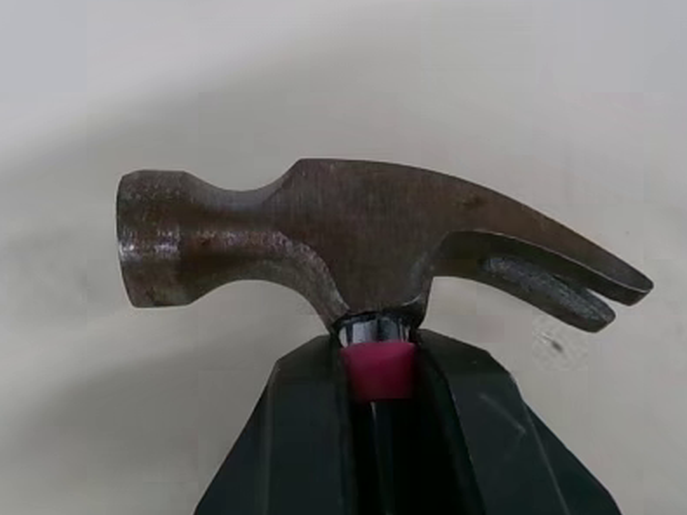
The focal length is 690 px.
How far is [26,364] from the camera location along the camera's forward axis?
0.129 meters

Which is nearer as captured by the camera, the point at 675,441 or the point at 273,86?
the point at 675,441

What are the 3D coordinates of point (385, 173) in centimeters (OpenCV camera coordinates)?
(0.6, -1.2, 9.6)

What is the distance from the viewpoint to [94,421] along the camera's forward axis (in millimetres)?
119

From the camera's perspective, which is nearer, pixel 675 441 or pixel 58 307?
pixel 675 441

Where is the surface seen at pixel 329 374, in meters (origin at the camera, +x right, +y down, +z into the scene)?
(-0.002, 0.014, 0.083)

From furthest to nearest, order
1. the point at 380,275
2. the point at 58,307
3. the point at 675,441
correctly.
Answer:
the point at 58,307 → the point at 675,441 → the point at 380,275

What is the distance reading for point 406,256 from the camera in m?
0.092

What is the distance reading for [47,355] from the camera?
0.424 feet

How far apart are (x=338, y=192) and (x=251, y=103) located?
0.070 m

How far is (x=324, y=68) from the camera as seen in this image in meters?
0.162

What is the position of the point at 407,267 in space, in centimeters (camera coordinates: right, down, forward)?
(0.9, 0.1, 9.2)

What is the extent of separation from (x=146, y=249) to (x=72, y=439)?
0.159 feet

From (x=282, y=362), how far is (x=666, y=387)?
0.232ft

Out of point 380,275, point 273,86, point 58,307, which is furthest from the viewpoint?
point 273,86

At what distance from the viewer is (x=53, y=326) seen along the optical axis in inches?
5.23

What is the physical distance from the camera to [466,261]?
0.098 metres

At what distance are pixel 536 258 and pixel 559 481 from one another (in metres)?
0.038

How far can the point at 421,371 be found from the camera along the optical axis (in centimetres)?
8.4

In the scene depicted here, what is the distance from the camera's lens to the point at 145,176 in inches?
3.75

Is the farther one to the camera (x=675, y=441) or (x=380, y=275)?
(x=675, y=441)

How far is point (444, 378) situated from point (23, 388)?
0.287 ft

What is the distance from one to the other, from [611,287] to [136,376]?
0.082 meters
